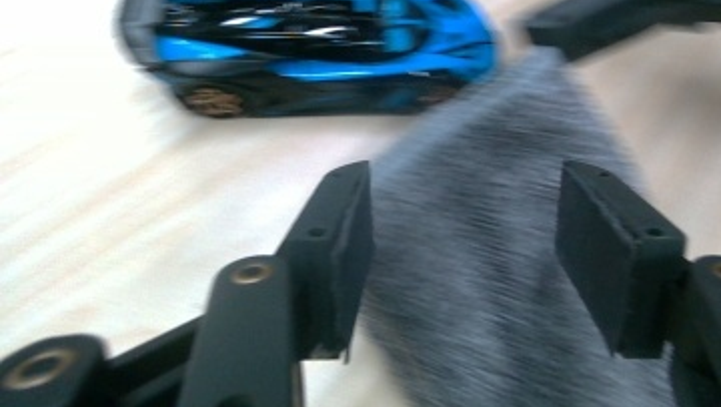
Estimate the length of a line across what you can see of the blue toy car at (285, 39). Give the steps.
True span ≈ 14.3 cm
Opposite edges: (118, 19), (492, 64)
Span in the image = √((492 - 118)² + (64 - 19)²) = 377 px
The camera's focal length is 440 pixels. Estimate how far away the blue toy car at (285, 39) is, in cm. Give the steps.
Depth = focal length × true span / span in the image = 440 × 14.3 / 377 = 16.7 cm
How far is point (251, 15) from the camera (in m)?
0.166
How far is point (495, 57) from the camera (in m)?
0.193
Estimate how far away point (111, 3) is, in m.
0.195
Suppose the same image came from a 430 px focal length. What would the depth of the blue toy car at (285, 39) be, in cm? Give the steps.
Depth = focal length × true span / span in the image = 430 × 14.3 / 377 = 16.3 cm
